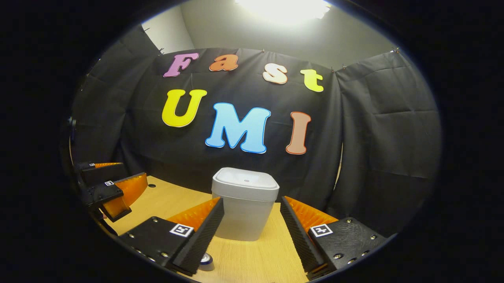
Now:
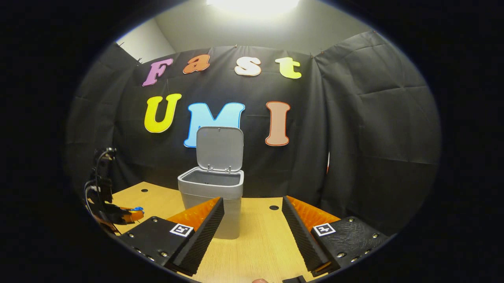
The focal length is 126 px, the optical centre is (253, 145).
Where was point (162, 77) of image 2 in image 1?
[186, 70]
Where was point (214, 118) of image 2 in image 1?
[240, 120]
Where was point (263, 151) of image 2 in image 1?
[282, 158]
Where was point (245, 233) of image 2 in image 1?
[263, 235]
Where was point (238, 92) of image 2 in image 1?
[264, 97]
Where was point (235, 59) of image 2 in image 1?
[262, 64]
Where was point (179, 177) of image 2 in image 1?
[214, 177]
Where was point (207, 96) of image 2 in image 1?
[234, 97]
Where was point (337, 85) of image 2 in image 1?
[355, 103]
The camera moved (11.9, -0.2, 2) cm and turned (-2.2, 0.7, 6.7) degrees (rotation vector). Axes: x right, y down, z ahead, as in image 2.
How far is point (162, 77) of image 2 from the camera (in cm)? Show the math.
Match in image 1: (186, 70)
Lens distortion: too large to triangulate
Depth by eye: about 66.3 cm
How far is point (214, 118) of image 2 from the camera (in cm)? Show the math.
Match in image 1: (240, 120)
Lens distortion: too large to triangulate
Depth by eye: about 69.1 cm
